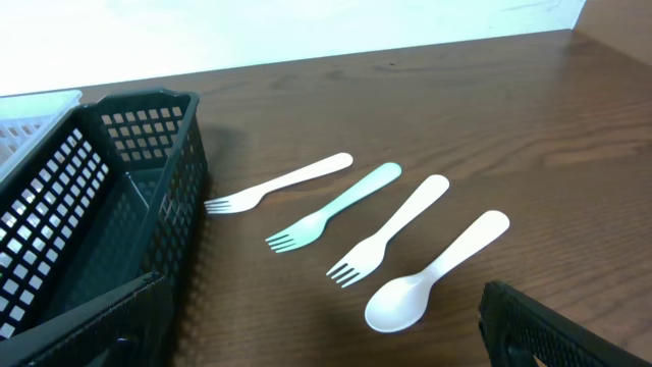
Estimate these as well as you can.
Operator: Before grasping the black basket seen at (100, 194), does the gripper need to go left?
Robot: Yes.
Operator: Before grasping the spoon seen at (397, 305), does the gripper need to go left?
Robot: No.
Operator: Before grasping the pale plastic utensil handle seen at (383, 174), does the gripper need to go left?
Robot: No.
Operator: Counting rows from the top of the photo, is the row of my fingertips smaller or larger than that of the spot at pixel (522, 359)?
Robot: Smaller.
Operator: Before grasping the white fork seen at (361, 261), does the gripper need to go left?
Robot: No.
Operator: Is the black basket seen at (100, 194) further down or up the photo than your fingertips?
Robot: Up.
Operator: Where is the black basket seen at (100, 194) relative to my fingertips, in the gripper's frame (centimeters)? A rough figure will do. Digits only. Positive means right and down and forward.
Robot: (-23, 8, 23)
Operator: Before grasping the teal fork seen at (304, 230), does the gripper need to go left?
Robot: Yes.
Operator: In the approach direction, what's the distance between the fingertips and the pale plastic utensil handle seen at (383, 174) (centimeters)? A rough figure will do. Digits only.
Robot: 24
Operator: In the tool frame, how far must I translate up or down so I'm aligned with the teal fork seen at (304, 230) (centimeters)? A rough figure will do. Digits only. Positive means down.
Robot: 9
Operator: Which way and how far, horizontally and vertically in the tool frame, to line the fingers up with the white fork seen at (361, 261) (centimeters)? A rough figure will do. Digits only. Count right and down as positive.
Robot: (3, 10)
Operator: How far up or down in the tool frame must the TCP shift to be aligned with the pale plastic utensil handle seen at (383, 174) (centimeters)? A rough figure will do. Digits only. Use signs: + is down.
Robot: 6
